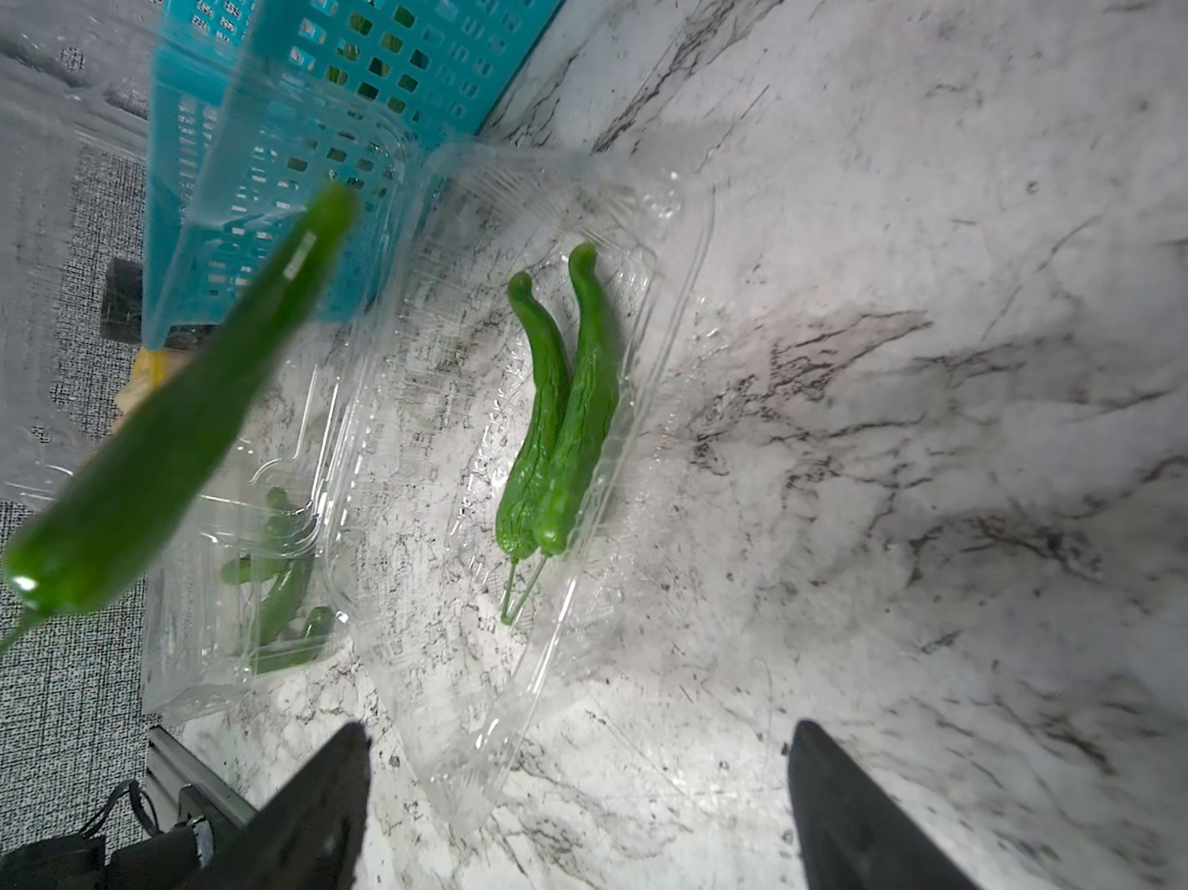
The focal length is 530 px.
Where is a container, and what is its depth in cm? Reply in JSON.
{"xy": [506, 207], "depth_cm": 25.2}
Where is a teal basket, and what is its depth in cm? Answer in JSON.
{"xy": [302, 93], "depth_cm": 21.0}
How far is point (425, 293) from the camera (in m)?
0.297
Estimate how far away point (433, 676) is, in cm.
25.7
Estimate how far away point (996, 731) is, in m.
0.113
